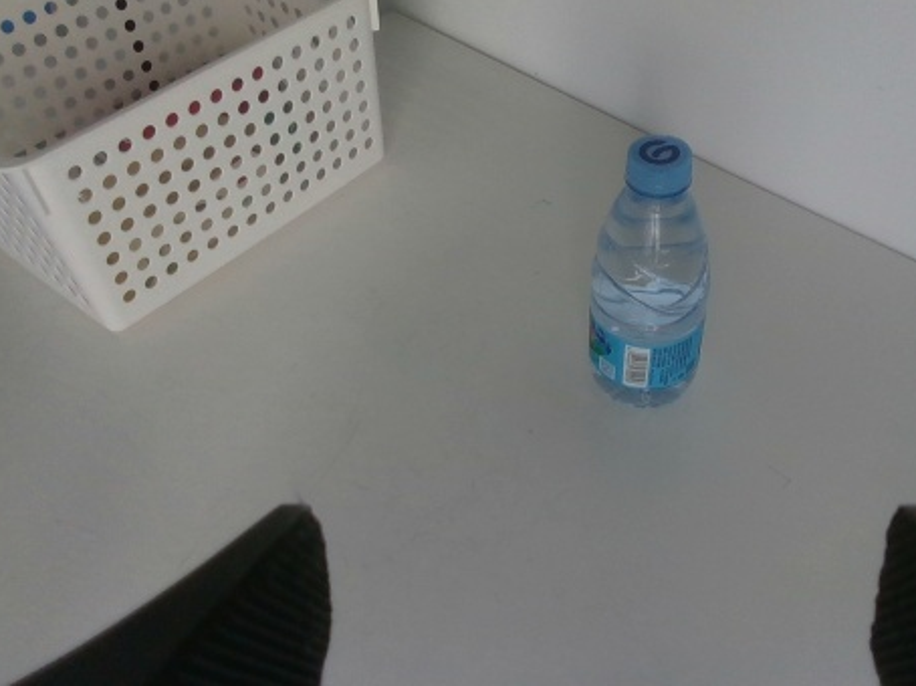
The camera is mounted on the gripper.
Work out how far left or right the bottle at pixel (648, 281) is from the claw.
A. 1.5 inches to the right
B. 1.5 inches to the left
A. 1.5 inches to the right
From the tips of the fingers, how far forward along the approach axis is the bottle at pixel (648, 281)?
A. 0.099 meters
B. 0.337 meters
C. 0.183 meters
B. 0.337 meters
